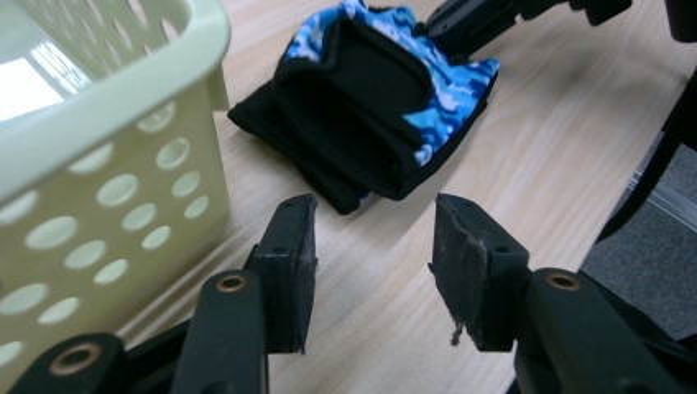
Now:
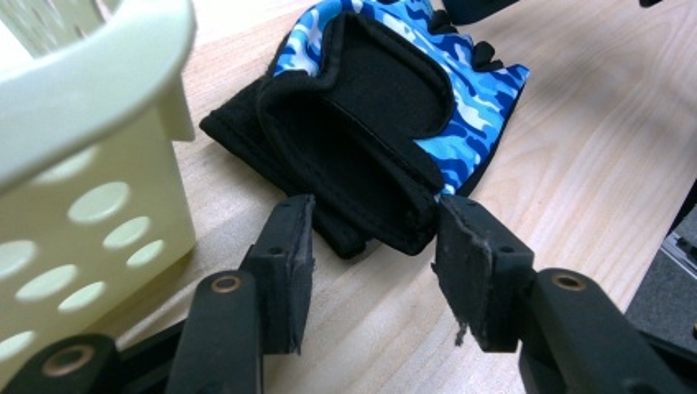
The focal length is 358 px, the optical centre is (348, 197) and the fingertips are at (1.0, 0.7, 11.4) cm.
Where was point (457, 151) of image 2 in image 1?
[435, 122]
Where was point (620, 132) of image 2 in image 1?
[587, 96]
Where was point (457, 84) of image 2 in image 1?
[435, 74]
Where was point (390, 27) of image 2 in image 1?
[378, 29]
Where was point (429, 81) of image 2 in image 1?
[412, 72]
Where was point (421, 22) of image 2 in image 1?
[405, 28]
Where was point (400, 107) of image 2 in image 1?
[388, 90]
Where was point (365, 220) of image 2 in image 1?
[360, 176]
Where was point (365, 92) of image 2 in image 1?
[359, 78]
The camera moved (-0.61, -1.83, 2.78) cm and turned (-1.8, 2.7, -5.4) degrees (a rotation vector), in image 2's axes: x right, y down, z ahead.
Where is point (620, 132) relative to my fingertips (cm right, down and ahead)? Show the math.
Same point in image 1: (587, 96)
Lens distortion: small
Corrected for the turn = (587, 96) rotated by (1.8, -2.7, 5.4) degrees = (574, 109)
Disparity in x = 574 - 620 = -46 px
Pixels from centre = 574 - 348 = 226 px
Depth = (focal length * move right - pixels from centre * move ahead) / disparity = (358 * (-0.61) - 226 * 2.78) / (-46) = (-218.38 - 628.28) / (-46) = -846.66 / (-46) = 18.4 cm
Right of the camera = (x - centre x) * depth / focal length = (620 - 348) * 18.4 / 358 = 14.0 cm
Down from the camera = (y - centre y) * depth / focal length = (132 - 197) * 18.4 / 358 = -3.3 cm
From the fingertips = (right, down, depth) - fingertips = (14.0, -3.3, 18.4) - (1.0, 0.7, 11.4) = (13.0, -4.0, 7.0) cm
Between the fingers? no
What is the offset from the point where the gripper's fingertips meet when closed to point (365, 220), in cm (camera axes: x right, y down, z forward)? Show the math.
Same point in image 1: (360, 176)
Lens distortion: small
Corrected for the turn = (360, 176) rotated by (1.8, -2.7, 5.4) degrees = (346, 165)
Disparity in y = 165 - 220 = -55 px
Pixels from centre = 165 - 197 = -32 px
Depth = (focal length * move down - pixels from centre * move ahead) / disparity = (358 * (-1.83) - (-32) * 2.78) / (-55) = (-655.14 - (-88.96)) / (-55) = -566.18 / (-55) = 10.3 cm
Right of the camera = (x - centre x) * depth / focal length = (365 - 348) * 10.3 / 358 = 0.5 cm
Down from the camera = (y - centre y) * depth / focal length = (220 - 197) * 10.3 / 358 = 0.7 cm
From the fingertips = (right, down, depth) - fingertips = (0.5, 0.7, 10.3) - (1.0, 0.7, 11.4) = (-0.5, 0.0, -1.1) cm
Between the fingers? yes
